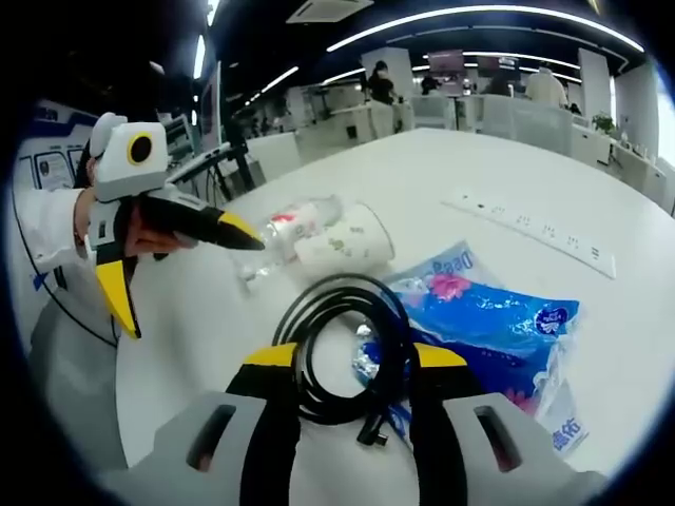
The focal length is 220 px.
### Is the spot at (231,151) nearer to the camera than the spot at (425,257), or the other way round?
the spot at (425,257)

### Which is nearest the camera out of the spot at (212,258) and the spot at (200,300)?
the spot at (200,300)

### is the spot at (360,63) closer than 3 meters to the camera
nope

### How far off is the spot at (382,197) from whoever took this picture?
0.368 meters

